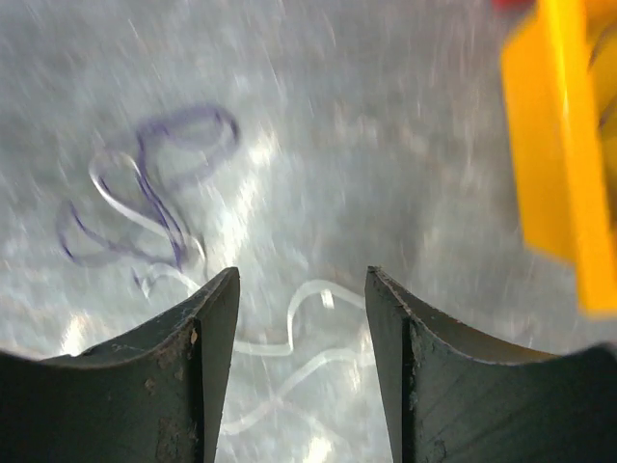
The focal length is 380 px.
Aligning the TCP with the yellow bin near (560, 57) requires a shift to the right.
Projected onto the approach axis, the distance from the fingertips to the yellow bin near (560, 57) comes to 1.4 inches.
